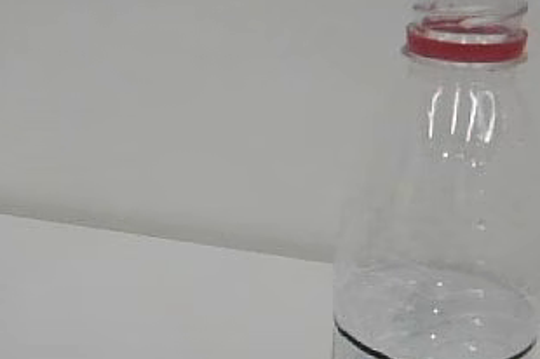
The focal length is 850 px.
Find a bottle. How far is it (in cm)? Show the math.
Location: (441, 265)
Opposite edges: (334, 316), (536, 331)
Size in the image = sqrt((536 - 334)**2 + (331 - 316)**2) = 203 px
Real size ~ 5.5 cm
Depth = focal length * real size / size in the image = 850 * 5.5 / 203 = 23.0 cm
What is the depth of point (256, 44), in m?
0.50
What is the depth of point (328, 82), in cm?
49.4
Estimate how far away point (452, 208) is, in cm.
22.1
